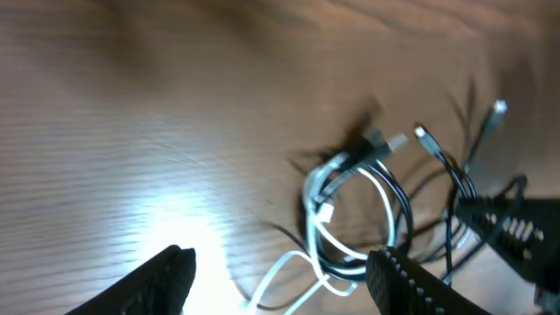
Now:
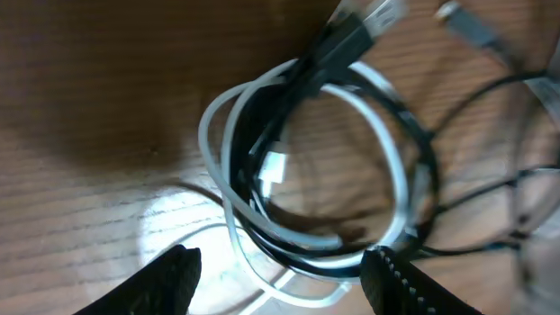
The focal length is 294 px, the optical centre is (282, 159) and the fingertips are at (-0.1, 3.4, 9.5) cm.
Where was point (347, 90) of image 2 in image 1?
[367, 173]
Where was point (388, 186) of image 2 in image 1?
[384, 226]
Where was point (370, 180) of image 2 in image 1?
[373, 223]
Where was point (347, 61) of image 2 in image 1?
[373, 158]
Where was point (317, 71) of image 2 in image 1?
[357, 163]
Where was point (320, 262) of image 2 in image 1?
[344, 270]
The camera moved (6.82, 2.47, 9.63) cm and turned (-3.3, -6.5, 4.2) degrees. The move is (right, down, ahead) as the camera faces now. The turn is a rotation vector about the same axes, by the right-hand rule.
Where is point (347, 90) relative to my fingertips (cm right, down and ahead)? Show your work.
In image 1: (367, 173)
Lens distortion: small
With the camera's turn undone = (367, 173) rotated by (3.3, 6.5, -4.2) degrees = (405, 149)
Shift in y = 149 − 90 = 59 px
Pixels from centre = 149 − 159 = -10 px
Depth = (focal length × move down − pixels from centre × move ahead) ÷ shift = (294 × 2.47 − (-10) × 9.63) ÷ 59 = (726.18 − (-96.3)) ÷ 59 = 822.48 ÷ 59 = 13.9 cm
Right of the camera = (x − centre x) × depth ÷ focal length = (347 − 282) × 13.9 ÷ 294 = 3.1 cm
Down from the camera = (y − centre y) × depth ÷ focal length = (90 − 159) × 13.9 ÷ 294 = -3.3 cm
Offset = (right, down, depth) − fingertips = (3.1, -3.3, 13.9) − (-0.1, 3.4, 9.5) = (3.2, -6.7, 4.4) cm
If I closed now, would that point be between the fingertips? no
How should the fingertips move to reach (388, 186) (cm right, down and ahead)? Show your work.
In image 1: (384, 226)
Lens distortion: small
With the camera's turn undone = (384, 226) rotated by (3.3, 6.5, -4.2) degrees = (426, 202)
Shift in x = 426 − 388 = 38 px
Pixels from centre = 426 − 282 = 144 px
Depth = (focal length × move right − pixels from centre × move ahead) ÷ shift = (294 × 6.82 − 144 × 9.63) ÷ 38 = (2005.08 − 1386.72) ÷ 38 = 618.36 ÷ 38 = 16.3 cm
Right of the camera = (x − centre x) × depth ÷ focal length = (388 − 282) × 16.3 ÷ 294 = 5.9 cm
Down from the camera = (y − centre y) × depth ÷ focal length = (186 − 159) × 16.3 ÷ 294 = 1.5 cm
Offset = (right, down, depth) − fingertips = (5.9, 1.5, 16.3) − (-0.1, 3.4, 9.5) = (6.0, -1.9, 6.8) cm
If I closed now, would that point be between the fingertips? no
